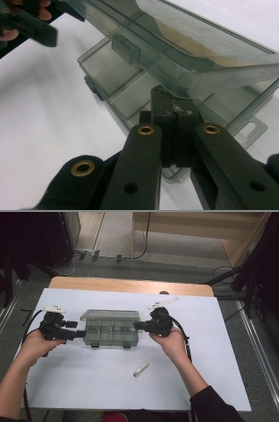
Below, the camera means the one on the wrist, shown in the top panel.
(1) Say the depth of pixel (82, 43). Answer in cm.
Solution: Around 34.9cm.
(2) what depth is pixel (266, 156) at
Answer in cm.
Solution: Somewhere near 15.9cm.
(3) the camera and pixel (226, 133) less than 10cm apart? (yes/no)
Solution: Yes.
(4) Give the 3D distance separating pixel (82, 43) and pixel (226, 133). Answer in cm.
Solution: The distance is about 33.2cm.
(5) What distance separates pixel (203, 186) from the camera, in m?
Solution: 0.070m or so.
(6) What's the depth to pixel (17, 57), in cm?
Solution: About 41.3cm.
